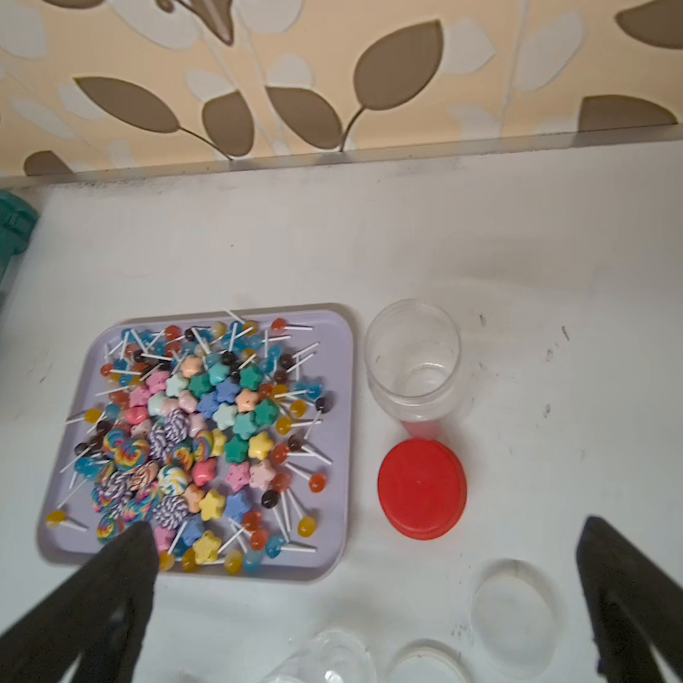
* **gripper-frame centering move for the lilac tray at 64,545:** left by 28.0 centimeters / down by 27.0 centimeters
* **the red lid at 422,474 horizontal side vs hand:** right
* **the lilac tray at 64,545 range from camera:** 38.8 centimeters
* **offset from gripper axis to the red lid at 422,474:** right by 4.9 centimeters / down by 15.7 centimeters
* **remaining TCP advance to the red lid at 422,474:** 16.9 centimeters
